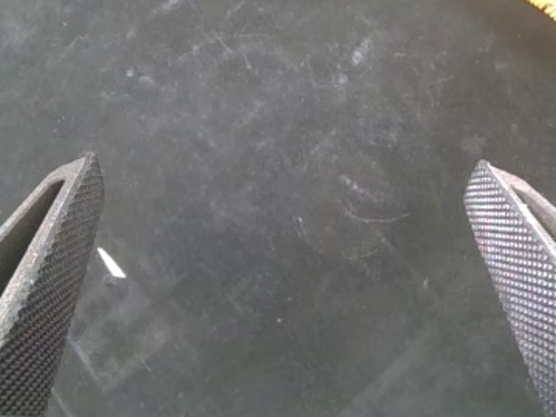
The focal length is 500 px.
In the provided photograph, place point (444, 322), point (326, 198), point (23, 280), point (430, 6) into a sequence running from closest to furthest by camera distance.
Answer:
1. point (23, 280)
2. point (444, 322)
3. point (326, 198)
4. point (430, 6)

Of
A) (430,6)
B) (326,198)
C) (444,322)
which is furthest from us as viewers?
(430,6)

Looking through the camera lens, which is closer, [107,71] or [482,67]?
[482,67]

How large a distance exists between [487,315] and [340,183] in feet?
0.315

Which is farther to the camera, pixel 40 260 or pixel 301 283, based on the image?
pixel 301 283

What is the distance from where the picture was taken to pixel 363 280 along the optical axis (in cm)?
25.6

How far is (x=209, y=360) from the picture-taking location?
0.830 feet

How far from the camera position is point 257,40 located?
29.6 centimetres

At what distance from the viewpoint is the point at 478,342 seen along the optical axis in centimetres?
24.4

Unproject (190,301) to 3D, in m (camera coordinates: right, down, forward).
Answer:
(-0.046, 0.049, 0.261)

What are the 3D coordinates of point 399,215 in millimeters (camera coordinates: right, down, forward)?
(62, 3, 263)

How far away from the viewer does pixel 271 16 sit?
0.299 m

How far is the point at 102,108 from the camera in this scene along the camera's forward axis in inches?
11.60

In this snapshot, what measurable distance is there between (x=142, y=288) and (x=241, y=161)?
0.087 m

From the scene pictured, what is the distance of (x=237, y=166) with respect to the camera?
0.277 metres

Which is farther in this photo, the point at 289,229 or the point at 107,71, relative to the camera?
the point at 107,71

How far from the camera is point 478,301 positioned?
0.248 meters

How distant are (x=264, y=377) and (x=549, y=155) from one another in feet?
0.599

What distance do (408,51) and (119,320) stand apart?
216 millimetres

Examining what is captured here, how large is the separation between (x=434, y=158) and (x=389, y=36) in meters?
0.077

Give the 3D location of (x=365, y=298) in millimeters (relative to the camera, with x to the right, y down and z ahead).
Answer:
(43, 45, 253)

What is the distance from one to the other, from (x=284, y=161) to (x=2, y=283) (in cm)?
19.6

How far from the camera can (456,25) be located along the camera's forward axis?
0.285 m
